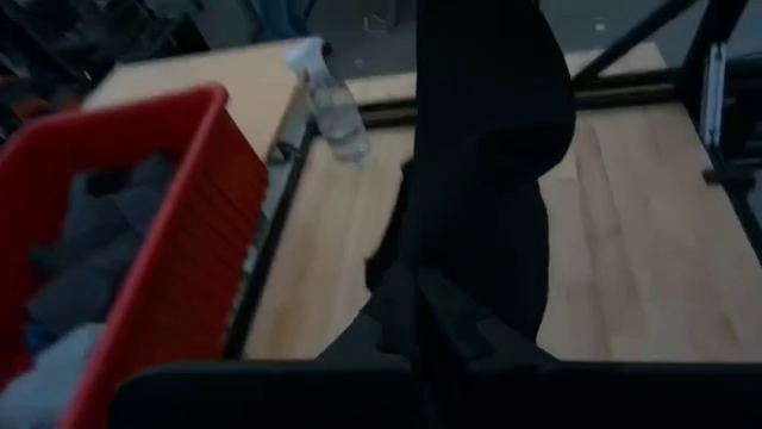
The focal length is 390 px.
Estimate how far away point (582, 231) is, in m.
0.595
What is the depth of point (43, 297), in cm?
61.1
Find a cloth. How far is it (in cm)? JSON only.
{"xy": [86, 263], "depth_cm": 62.9}
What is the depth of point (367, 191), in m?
0.754
